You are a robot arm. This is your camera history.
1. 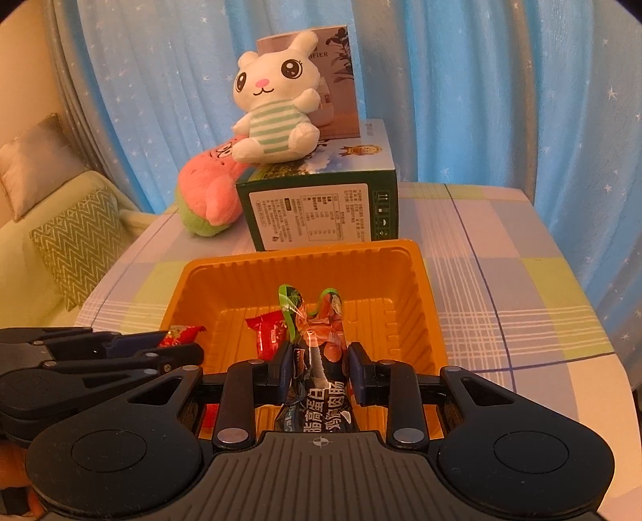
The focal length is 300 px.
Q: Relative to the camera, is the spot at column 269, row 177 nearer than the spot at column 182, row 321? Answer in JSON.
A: {"result": false}
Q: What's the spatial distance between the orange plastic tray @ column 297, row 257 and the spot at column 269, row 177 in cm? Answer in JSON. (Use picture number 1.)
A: {"result_cm": 11.2}
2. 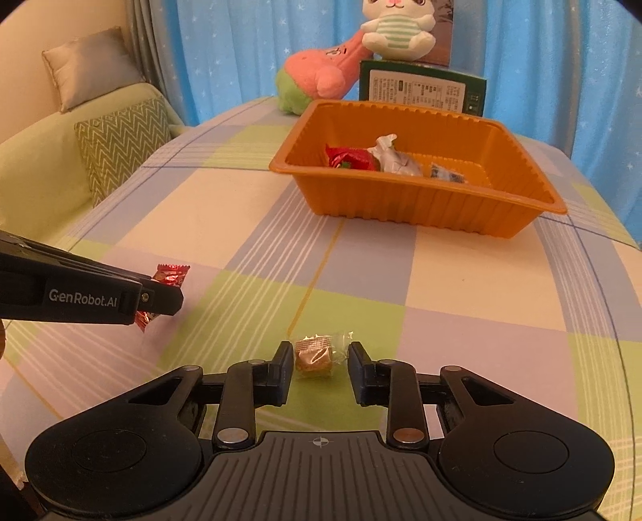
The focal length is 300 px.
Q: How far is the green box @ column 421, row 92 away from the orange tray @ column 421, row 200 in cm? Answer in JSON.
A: {"result_cm": 27.2}
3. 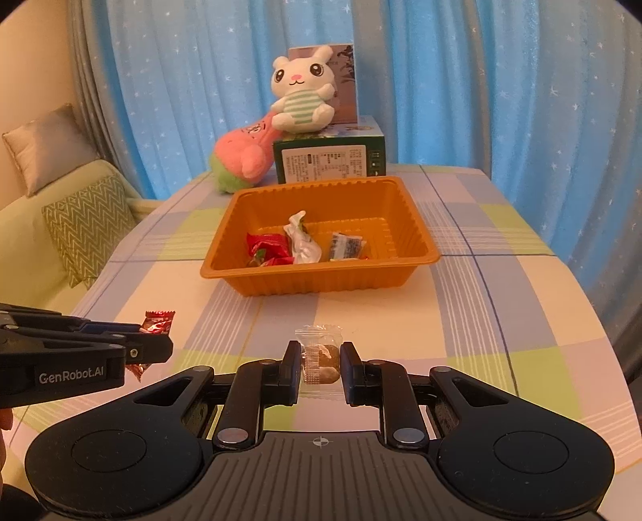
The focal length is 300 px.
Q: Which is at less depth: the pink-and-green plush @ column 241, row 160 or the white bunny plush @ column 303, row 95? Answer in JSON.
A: {"result": "white bunny plush"}
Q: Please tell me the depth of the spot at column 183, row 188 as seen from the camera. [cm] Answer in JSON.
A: {"result_cm": 73.0}
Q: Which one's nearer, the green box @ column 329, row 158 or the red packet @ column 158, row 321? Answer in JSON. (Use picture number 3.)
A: {"result": "red packet"}
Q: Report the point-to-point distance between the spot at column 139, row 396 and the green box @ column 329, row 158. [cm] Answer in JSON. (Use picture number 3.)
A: {"result_cm": 51.5}
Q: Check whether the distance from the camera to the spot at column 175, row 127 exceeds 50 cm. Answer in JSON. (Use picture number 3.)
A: {"result": true}
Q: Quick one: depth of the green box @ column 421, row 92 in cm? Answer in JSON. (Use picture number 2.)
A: {"result_cm": 38.6}
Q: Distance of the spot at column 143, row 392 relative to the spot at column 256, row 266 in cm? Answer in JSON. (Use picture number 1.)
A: {"result_cm": 26.8}
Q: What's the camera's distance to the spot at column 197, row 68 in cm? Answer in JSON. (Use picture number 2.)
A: {"result_cm": 99.2}
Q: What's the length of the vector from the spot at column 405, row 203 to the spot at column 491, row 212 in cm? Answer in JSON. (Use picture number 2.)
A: {"result_cm": 8.1}
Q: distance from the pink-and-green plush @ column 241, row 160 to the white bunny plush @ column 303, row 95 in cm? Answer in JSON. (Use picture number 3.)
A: {"result_cm": 18.8}
